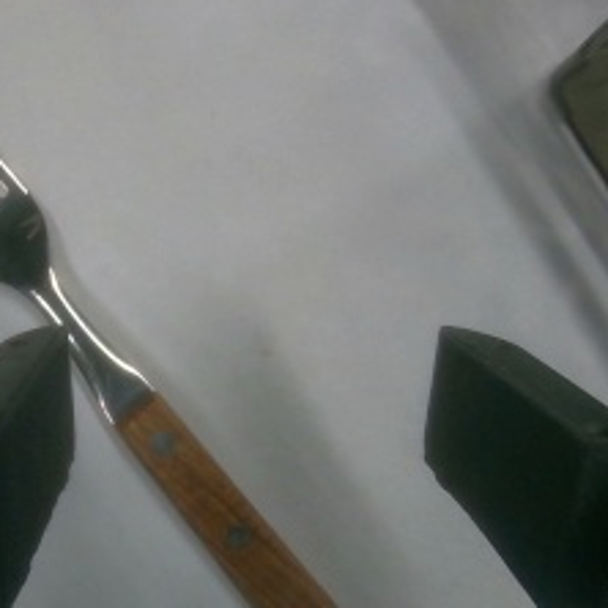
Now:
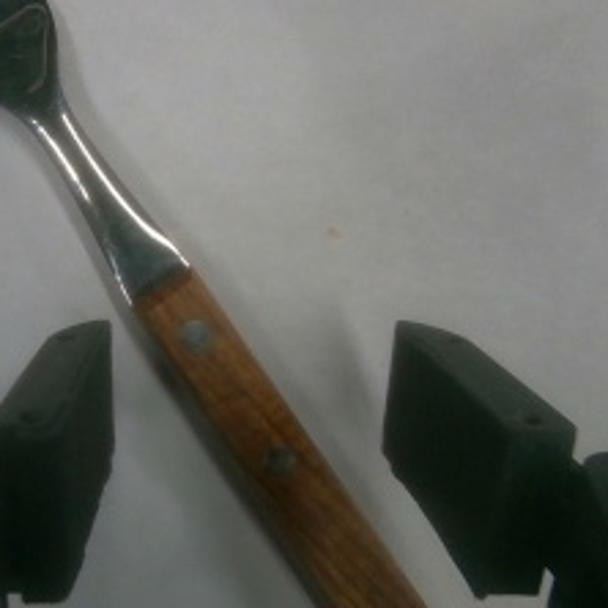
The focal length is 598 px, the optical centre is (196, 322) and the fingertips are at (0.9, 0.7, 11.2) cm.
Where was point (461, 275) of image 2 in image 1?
[371, 374]
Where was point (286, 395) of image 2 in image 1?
[238, 483]
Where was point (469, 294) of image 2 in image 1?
[380, 389]
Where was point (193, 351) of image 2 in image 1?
[161, 455]
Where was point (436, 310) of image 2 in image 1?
[357, 403]
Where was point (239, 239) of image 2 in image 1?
[193, 365]
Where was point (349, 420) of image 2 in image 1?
[295, 499]
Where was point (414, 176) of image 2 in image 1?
[325, 303]
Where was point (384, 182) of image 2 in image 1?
[302, 309]
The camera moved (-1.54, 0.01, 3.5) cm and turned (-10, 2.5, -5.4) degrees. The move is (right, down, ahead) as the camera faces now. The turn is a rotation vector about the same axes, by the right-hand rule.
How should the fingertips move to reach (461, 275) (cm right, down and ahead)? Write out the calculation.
In image 1: (371, 374)
Lens distortion: small
Corrected for the turn = (371, 374) rotated by (10, -2.5, 5.4) degrees = (342, 284)
Shift in x = 342 - 461 = -119 px
Pixels from centre = 342 - 196 = 146 px
Depth = (focal length × move right - pixels from centre × move ahead) / shift = (598 × (-1.54) - 146 × 3.5) / (-119) = (-920.92 - 511) / (-119) = -1431.92 / (-119) = 12.0 cm
Right of the camera = (x - centre x) × depth / focal length = (461 - 196) × 12.0 / 598 = 5.3 cm
Down from the camera = (y - centre y) × depth / focal length = (275 - 322) × 12.0 / 598 = -0.9 cm
Offset = (right, down, depth) - fingertips = (5.3, -0.9, 12.0) - (0.9, 0.7, 11.2) = (4.4, -1.6, 0.8) cm
Between the fingers? maybe
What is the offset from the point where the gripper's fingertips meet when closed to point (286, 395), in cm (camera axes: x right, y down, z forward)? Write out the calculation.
In image 1: (238, 483)
Lens distortion: small
Corrected for the turn = (238, 483) rotated by (10, -2.5, 5.4) degrees = (201, 377)
Shift in x = 201 - 286 = -85 px
Pixels from centre = 201 - 196 = 5 px
Depth = (focal length × move right - pixels from centre × move ahead) / shift = (598 × (-1.54) - 5 × 3.5) / (-85) = (-920.92 - 17.5) / (-85) = -938.42 / (-85) = 11.0 cm
Right of the camera = (x - centre x) × depth / focal length = (286 - 196) × 11.0 / 598 = 1.7 cm
Down from the camera = (y - centre y) × depth / focal length = (395 - 322) × 11.0 / 598 = 1.3 cm
Offset = (right, down, depth) - fingertips = (1.7, 1.3, 11.0) - (0.9, 0.7, 11.2) = (0.8, 0.6, -0.2) cm
Between the fingers? yes
